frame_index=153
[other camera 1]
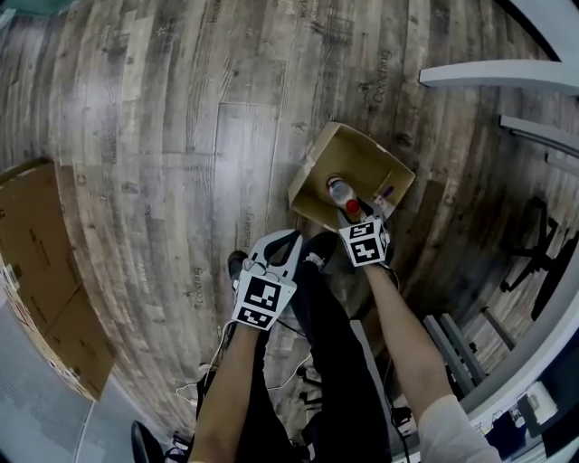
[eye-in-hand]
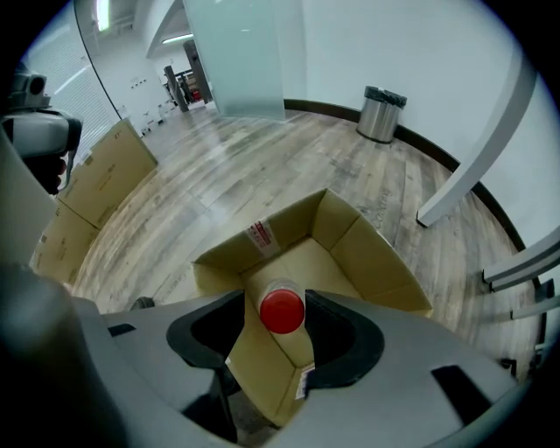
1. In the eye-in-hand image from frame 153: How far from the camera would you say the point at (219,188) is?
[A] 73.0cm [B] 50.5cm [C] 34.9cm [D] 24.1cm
B
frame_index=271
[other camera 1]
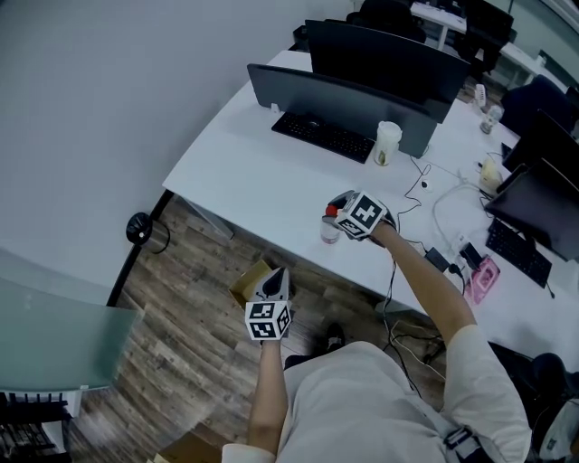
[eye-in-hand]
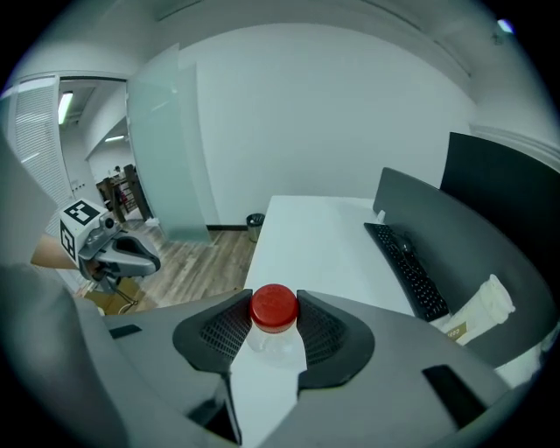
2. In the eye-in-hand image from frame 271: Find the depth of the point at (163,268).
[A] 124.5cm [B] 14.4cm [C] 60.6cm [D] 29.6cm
A
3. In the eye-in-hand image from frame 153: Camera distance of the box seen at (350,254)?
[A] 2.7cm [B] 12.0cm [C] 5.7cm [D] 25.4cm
D
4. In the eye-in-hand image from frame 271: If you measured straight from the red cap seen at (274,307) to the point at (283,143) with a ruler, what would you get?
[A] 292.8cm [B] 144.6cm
B
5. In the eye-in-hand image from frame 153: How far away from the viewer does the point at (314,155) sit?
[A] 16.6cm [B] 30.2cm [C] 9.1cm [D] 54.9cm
D
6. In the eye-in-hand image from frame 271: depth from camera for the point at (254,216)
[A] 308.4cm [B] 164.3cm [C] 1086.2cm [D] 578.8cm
B
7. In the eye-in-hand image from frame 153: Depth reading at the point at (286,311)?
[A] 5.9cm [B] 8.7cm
B
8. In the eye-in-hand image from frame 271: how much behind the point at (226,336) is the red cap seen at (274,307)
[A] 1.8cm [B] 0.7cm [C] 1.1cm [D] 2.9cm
D
